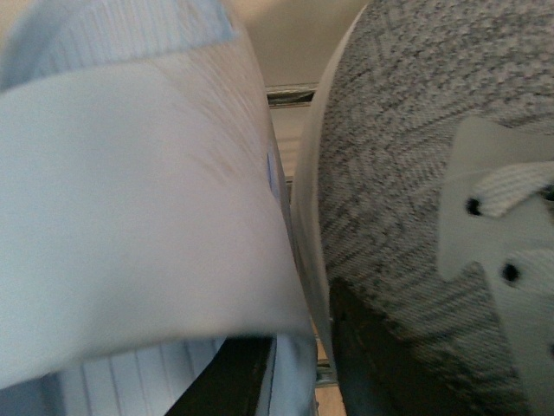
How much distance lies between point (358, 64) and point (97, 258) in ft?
0.314

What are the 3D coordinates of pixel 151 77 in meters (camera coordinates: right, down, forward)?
(-0.030, -0.032, 0.082)

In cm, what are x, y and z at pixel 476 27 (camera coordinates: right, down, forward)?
(5.6, -5.2, 9.6)

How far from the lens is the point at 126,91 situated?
79 millimetres

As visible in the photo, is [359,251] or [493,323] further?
[359,251]

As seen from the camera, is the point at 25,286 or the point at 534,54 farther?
the point at 534,54

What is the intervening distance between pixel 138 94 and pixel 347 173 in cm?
6.0

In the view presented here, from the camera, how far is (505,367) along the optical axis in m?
0.068

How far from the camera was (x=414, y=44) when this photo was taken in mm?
102

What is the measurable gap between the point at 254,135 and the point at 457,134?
53 mm

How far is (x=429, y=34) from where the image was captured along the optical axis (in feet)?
0.332

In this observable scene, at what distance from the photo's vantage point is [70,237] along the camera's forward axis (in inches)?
2.52

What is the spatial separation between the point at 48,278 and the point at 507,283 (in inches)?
3.49

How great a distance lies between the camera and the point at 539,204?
0.069 meters

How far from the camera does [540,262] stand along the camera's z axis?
67 millimetres

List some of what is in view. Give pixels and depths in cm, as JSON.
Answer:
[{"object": "slide", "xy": [131, 217], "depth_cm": 6.6}, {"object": "grey sneaker", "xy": [389, 173], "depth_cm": 9.3}]

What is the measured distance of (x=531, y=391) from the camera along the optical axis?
65 millimetres
